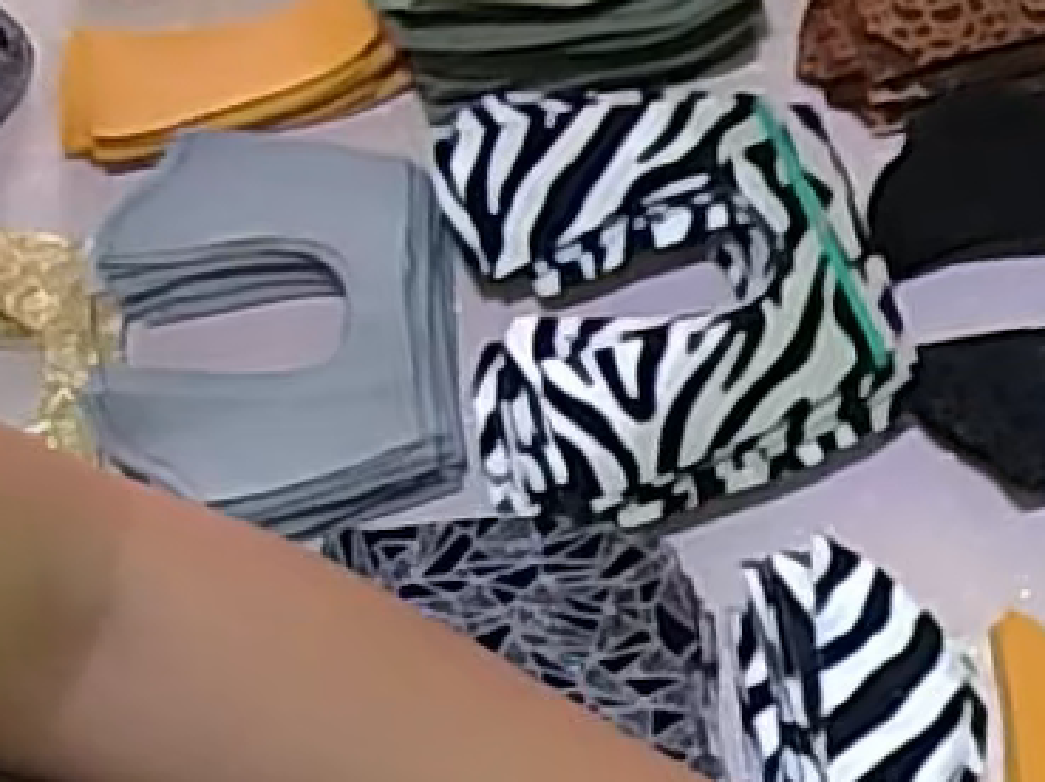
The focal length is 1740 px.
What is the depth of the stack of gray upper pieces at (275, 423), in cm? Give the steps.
Edge pixels: (285, 134), (287, 534)
Real size ≈ 14.6 cm
Size in pixels = √((287 − 285)² + (534 − 134)²) = 400 px
Distance from the camera = focal length × real size / size in pixels = 1740 × 14.6 / 400 = 63.5 cm
